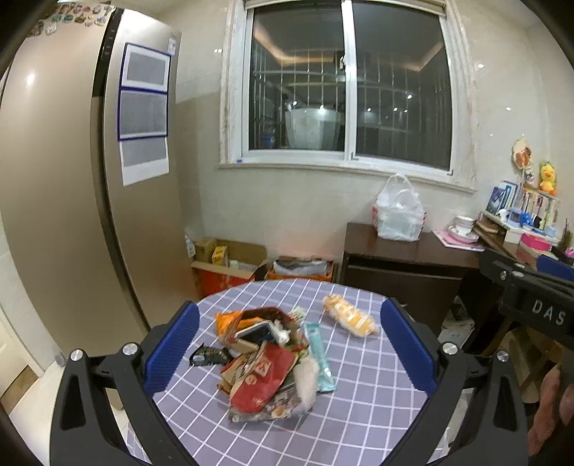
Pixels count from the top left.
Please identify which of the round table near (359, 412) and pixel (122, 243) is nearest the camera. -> the round table near (359, 412)
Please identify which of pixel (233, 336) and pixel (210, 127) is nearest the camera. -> pixel (233, 336)
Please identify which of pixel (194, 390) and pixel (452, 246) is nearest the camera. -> pixel (194, 390)
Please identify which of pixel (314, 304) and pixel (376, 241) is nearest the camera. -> pixel (314, 304)
